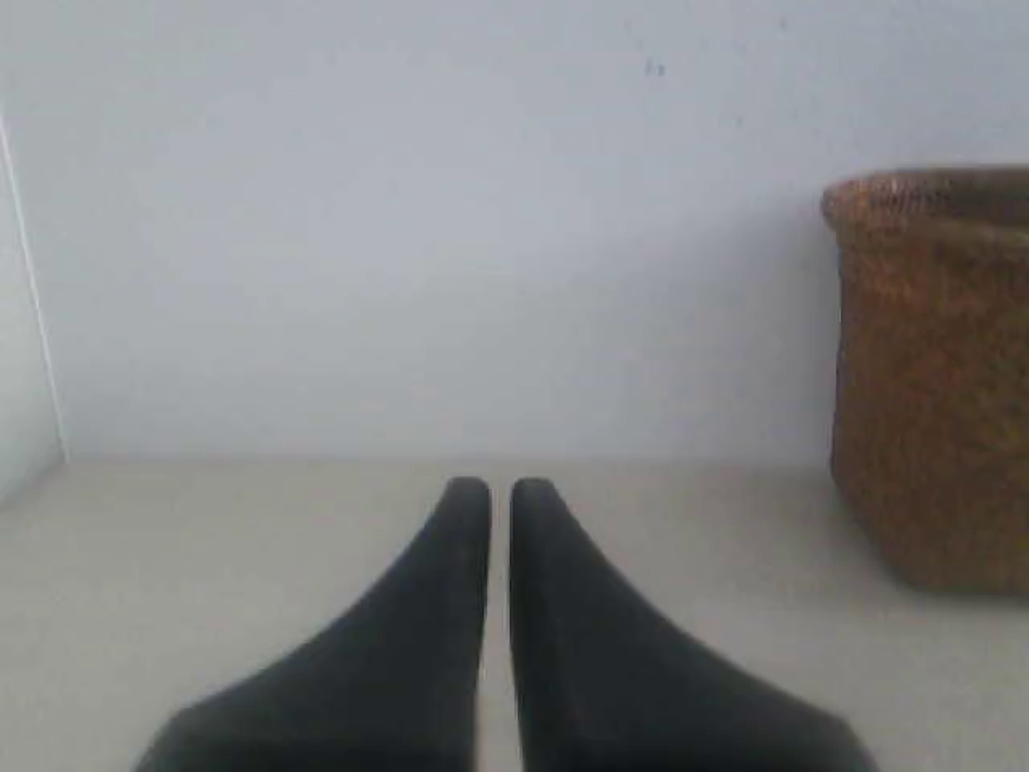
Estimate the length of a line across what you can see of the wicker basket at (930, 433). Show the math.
Real size ≈ 31.0 cm
Edges: (926, 171), (926, 587)
Apparent size = 587 - 171 = 416 px
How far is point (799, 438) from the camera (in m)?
0.699
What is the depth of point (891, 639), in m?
0.463
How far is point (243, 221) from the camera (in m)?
0.672
